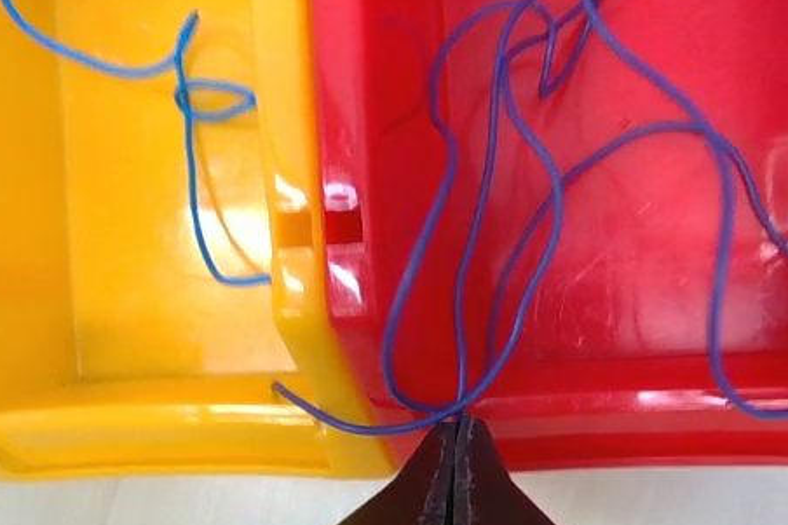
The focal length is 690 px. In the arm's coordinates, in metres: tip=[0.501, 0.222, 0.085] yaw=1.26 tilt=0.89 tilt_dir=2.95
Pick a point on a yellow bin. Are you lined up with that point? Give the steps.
Yellow bin: pixel (117, 184)
Going straight down, the gripper lands at: (494, 415)
Error right in the image ≈ -0.116 m
Error up in the image ≈ 0.072 m
Image right, in the arm's axes = (cos(yaw), sin(yaw)) = (cos(1.26), sin(1.26)) = (0.306, 0.952)
Image up, in the arm's axes = (-sin(yaw), cos(yaw)) = (-0.952, 0.306)
Move = error right × image right + error up × image up = -0.116 × (0.306, 0.952) + 0.072 × (-0.952, 0.306) = (-0.104, -0.088) m
Goal = tip + move = (0.501, 0.222) + (-0.104, -0.088) = (0.397, 0.134) m
Distance to move = √((-0.104)² + (-0.088)²) = 0.136 m
Lined up (within 0.02 m)? 0.136 ≥ 0.02, so no
